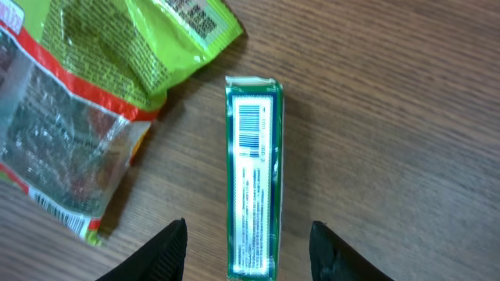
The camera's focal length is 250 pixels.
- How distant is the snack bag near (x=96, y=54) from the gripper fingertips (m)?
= 0.105
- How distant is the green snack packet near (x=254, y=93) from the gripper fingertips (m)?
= 0.055
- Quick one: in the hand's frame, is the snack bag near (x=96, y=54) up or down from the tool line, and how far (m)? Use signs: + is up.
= 0.059
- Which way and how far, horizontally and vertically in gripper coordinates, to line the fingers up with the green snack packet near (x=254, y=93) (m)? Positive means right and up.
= 0.003, 0.045
